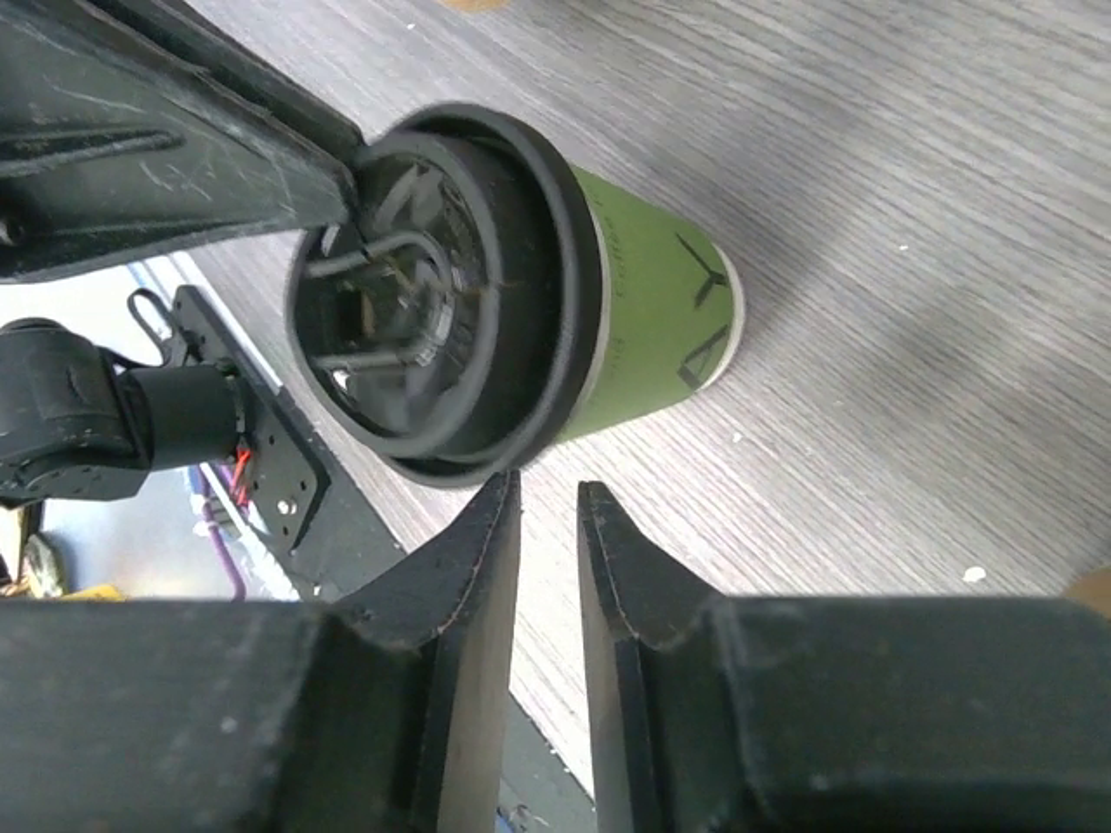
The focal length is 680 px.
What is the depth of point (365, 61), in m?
0.334
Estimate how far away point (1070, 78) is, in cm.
16.8
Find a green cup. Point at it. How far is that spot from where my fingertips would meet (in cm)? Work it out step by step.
Where the fingertips would meet: at (545, 498), depth ≈ 14.9 cm
Green cup: at (507, 308), depth ≈ 13.1 cm
Ahead = object depth − fingertip depth = 13.1 − 14.9 = -1.8 cm
Right of the fingertips ≈ -0.7 cm
Down from the fingertips ≈ -3.9 cm
Distance = √(ahead² + right² + down²) = √((-1.8)² + (-0.7)² + (-3.9)²) = 4.4 cm
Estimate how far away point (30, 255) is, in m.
0.149
